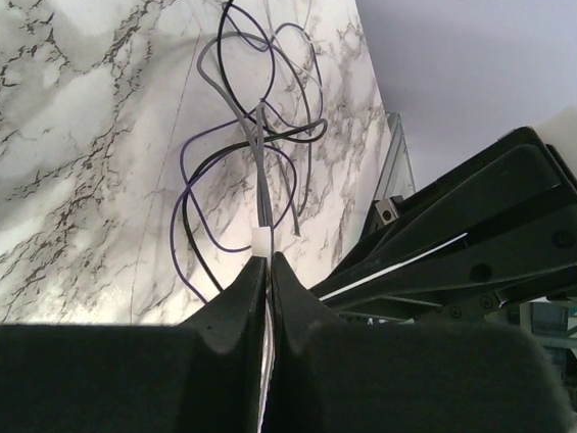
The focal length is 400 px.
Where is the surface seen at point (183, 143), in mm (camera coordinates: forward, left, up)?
(235, 63, 43)

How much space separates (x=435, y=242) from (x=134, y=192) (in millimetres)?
149

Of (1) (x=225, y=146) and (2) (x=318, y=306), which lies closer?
(2) (x=318, y=306)

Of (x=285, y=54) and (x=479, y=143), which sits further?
(x=479, y=143)

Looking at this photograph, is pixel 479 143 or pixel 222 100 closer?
pixel 222 100

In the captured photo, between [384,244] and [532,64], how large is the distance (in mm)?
536

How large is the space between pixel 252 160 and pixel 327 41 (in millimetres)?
208

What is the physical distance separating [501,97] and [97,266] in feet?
2.066

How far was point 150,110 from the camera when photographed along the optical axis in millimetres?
214

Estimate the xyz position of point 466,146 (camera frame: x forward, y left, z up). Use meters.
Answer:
(0.682, -0.300, 0.118)

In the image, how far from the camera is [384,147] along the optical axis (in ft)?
1.967

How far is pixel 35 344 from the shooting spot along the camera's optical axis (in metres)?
0.032

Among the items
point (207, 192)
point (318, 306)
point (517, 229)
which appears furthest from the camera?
point (207, 192)

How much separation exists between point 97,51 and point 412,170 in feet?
2.140

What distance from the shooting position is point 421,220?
0.185 meters

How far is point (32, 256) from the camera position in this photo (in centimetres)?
15.8

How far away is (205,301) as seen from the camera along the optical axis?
246mm

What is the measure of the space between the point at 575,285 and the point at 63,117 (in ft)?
0.797

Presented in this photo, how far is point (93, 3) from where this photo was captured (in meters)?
0.185

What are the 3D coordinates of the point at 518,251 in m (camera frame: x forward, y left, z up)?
(0.168, -0.095, -0.015)

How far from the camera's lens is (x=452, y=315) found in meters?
0.215

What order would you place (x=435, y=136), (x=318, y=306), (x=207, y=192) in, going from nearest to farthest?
(x=318, y=306) → (x=207, y=192) → (x=435, y=136)

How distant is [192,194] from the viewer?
0.241 meters
